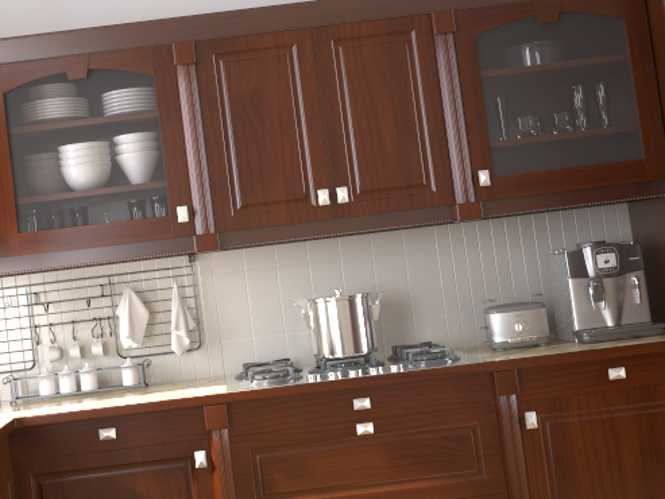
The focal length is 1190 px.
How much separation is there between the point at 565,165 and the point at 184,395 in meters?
1.44

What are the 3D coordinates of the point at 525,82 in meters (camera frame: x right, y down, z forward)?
(0.62, -0.54, 3.95)

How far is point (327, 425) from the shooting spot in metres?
3.75

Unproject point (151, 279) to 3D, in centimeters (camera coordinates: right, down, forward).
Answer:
(-65, 11, 428)

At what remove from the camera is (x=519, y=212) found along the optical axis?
156 inches

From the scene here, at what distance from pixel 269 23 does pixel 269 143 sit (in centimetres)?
40

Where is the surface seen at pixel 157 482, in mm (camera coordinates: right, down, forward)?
(-544, 721, 3698)

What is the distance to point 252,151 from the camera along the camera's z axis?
3.86 metres

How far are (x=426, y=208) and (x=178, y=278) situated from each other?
96cm

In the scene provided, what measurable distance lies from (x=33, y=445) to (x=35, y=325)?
649 mm

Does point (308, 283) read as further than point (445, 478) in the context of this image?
Yes

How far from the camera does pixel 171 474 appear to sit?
3.70 meters

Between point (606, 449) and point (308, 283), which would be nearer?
point (606, 449)

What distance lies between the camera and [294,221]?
12.7ft

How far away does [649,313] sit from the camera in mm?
4076

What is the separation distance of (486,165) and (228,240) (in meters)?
0.87

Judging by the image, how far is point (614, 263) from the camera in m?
4.05

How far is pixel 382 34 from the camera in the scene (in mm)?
3914

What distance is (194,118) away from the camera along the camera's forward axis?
3822mm

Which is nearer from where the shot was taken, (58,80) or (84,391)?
(58,80)

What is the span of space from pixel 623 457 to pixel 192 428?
1336mm
